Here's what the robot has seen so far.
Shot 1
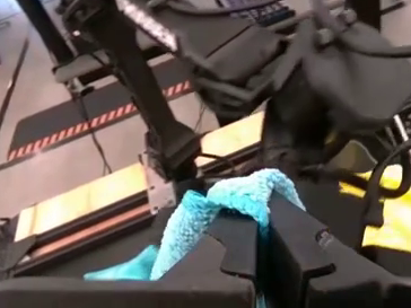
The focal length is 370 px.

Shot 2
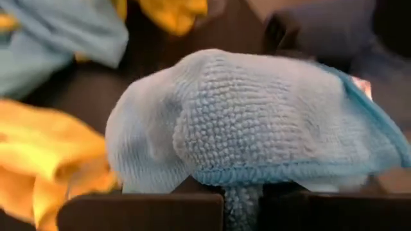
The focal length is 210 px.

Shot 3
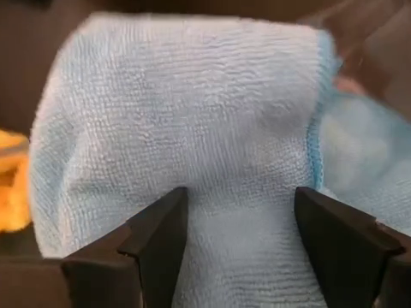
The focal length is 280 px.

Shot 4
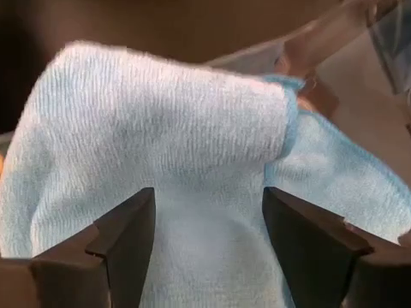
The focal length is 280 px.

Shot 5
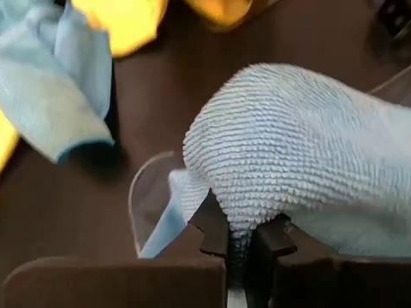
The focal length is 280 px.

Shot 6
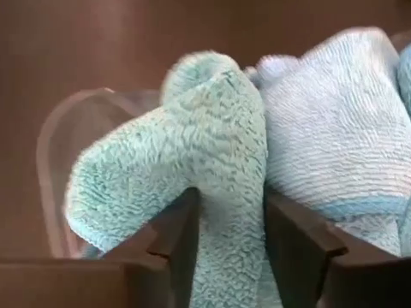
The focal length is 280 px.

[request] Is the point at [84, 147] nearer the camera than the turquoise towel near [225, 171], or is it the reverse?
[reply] turquoise towel near [225, 171]
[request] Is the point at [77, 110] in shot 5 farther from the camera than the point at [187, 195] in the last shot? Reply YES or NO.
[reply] YES
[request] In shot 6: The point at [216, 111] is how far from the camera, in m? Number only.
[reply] 0.10
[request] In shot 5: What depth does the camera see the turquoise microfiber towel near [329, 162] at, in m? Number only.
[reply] 0.09
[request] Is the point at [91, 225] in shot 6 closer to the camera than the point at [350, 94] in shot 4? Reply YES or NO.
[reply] YES
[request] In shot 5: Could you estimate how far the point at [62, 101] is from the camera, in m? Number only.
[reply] 0.26
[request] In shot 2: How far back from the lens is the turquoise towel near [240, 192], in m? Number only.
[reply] 0.06
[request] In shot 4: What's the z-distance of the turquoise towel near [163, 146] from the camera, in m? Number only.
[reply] 0.10
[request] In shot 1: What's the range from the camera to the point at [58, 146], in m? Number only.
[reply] 2.46
